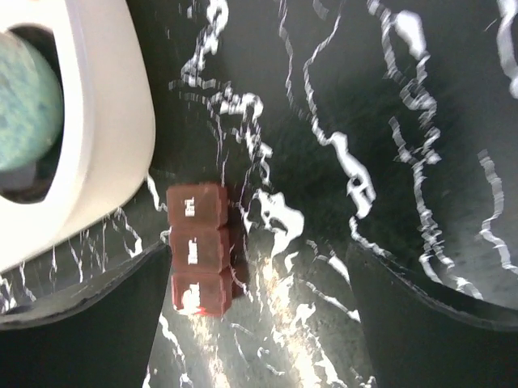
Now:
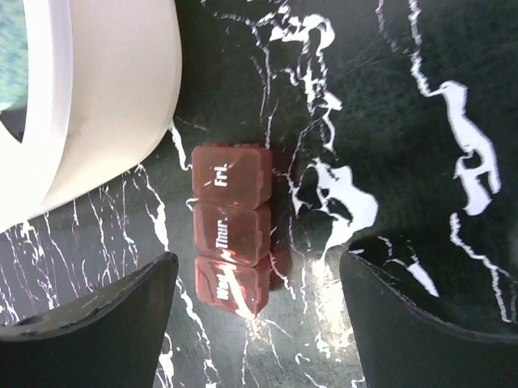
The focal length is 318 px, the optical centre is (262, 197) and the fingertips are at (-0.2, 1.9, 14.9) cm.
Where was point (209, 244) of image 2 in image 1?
[182, 262]
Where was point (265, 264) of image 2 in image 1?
[227, 274]
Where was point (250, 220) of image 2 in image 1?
[214, 236]
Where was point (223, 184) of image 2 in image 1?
[192, 212]
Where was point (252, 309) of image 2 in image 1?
[219, 309]
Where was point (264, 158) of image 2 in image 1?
[221, 191]
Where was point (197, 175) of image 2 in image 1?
[171, 208]
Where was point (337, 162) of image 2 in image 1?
[273, 190]
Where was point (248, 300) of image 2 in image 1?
[215, 301]
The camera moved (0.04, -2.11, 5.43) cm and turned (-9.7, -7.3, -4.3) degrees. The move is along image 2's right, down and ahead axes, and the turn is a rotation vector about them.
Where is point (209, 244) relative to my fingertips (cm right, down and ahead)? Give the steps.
Same point in image 1: (182, 262)
Lens distortion: small
With the camera's turn undone = (182, 262) rotated by (9.7, 7.3, 4.3) degrees = (223, 202)
Shift in y = 202 - 244 = -42 px
Pixels from centre = 202 - 197 = 5 px
Depth = (focal length * move down - pixels from centre * move ahead) / shift = (318 * (-2.11) - 5 * 5.43) / (-42) = (-670.98 - 27.15) / (-42) = -698.13 / (-42) = 16.6 cm
Right of the camera = (x - centre x) * depth / focal length = (209 - 262) * 16.6 / 318 = -2.8 cm
Down from the camera = (y - centre y) * depth / focal length = (244 - 197) * 16.6 / 318 = 2.5 cm
Offset = (right, down, depth) - fingertips = (-2.8, 2.5, 16.6) - (-0.2, 1.9, 14.9) = (-2.6, 0.6, 1.7) cm
Would the fingertips close on that exact spot? maybe
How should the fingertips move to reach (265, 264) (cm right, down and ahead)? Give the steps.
Same point in image 1: (227, 274)
Lens distortion: small
With the camera's turn undone = (227, 274) rotated by (9.7, 7.3, 4.3) degrees = (265, 217)
Shift in y = 217 - 264 = -47 px
Pixels from centre = 217 - 197 = 20 px
Depth = (focal length * move down - pixels from centre * move ahead) / shift = (318 * (-2.11) - 20 * 5.43) / (-47) = (-670.98 - 108.6) / (-47) = -779.58 / (-47) = 16.6 cm
Right of the camera = (x - centre x) * depth / focal length = (265 - 262) * 16.6 / 318 = 0.2 cm
Down from the camera = (y - centre y) * depth / focal length = (264 - 197) * 16.6 / 318 = 3.5 cm
Offset = (right, down, depth) - fingertips = (0.2, 3.5, 16.6) - (-0.2, 1.9, 14.9) = (0.4, 1.6, 1.7) cm
Would the fingertips close on that exact spot? no
